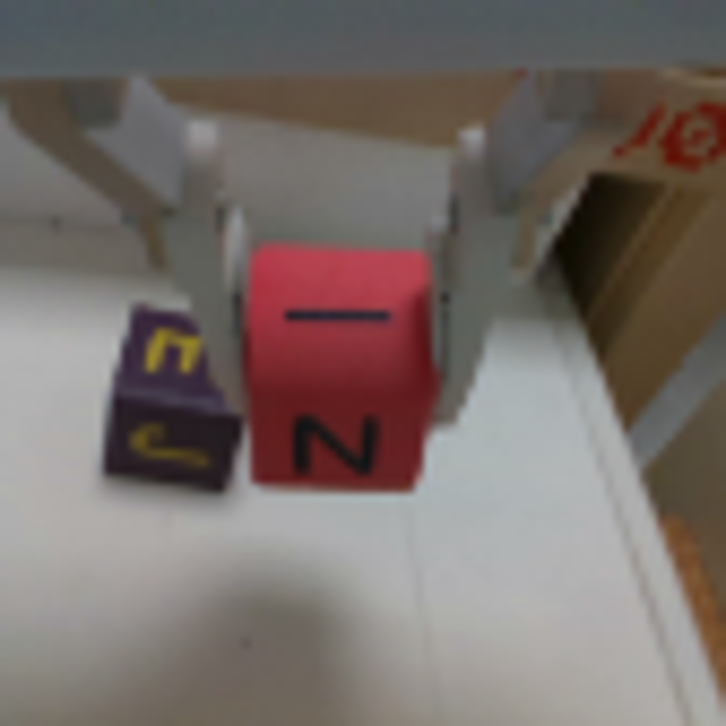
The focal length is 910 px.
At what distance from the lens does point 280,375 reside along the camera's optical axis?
0.562ft

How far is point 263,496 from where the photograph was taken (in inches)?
10.31

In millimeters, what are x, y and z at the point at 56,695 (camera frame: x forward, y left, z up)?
(213, 73, -77)

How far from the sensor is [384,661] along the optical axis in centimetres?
23.9

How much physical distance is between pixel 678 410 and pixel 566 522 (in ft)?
1.439

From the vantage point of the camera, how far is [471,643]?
0.815ft

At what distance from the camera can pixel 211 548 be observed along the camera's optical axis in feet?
0.811

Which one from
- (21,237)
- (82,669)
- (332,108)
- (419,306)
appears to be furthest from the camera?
(21,237)

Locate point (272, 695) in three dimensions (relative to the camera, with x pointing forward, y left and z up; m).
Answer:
(0.226, 0.025, -0.082)

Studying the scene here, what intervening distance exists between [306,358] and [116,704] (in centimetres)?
10.4

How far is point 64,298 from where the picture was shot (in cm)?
29.0

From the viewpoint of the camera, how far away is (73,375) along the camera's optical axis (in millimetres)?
272

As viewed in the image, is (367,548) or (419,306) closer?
(419,306)

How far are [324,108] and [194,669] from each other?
0.161 m

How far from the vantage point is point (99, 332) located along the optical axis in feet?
0.934

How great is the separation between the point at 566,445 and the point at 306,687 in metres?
0.125

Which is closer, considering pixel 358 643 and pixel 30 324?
pixel 358 643

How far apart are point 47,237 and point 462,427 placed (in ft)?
0.499

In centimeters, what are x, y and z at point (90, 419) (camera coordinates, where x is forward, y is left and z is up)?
(26.3, 8.1, -1.6)

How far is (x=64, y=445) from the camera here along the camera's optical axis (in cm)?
25.6

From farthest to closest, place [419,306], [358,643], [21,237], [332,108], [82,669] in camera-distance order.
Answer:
[21,237] → [332,108] → [358,643] → [82,669] → [419,306]

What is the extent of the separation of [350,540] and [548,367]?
112 millimetres

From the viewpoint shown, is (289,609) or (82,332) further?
(82,332)
